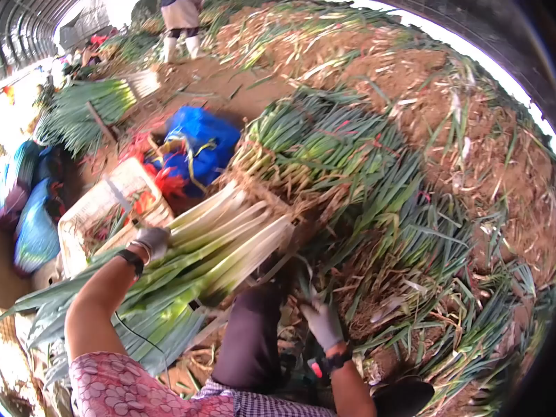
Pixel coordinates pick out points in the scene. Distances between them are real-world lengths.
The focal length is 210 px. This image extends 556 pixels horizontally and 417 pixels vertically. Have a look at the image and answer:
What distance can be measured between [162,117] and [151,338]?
1.52 meters

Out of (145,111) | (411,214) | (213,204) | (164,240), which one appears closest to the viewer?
(164,240)

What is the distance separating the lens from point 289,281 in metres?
0.79

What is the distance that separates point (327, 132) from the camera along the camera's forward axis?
3.425 ft

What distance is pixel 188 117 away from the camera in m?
1.08

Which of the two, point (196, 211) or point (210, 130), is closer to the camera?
point (196, 211)

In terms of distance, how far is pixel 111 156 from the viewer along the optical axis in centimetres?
116.8

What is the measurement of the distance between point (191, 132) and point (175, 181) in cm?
25.4

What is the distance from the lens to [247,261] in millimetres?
535

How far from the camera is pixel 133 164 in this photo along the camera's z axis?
77.2 centimetres

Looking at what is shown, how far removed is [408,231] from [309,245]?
1.552 feet

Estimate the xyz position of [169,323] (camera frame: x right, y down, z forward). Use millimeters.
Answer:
(-224, 253, 367)

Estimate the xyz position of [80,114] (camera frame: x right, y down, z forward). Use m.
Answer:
(-1.389, -0.678, 0.910)

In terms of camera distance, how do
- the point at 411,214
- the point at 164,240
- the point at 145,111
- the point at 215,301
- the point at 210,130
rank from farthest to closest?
the point at 145,111 > the point at 210,130 > the point at 411,214 > the point at 215,301 > the point at 164,240

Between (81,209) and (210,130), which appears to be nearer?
(81,209)

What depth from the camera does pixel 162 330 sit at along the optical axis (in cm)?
35.5

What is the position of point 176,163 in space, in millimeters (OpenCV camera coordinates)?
(-499, -225, 955)

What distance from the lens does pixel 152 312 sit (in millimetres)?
358

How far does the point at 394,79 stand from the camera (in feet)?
3.58

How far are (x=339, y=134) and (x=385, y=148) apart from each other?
0.26m

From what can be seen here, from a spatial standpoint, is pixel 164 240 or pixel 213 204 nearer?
pixel 164 240

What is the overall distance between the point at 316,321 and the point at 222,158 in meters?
0.86

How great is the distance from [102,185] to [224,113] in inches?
36.11
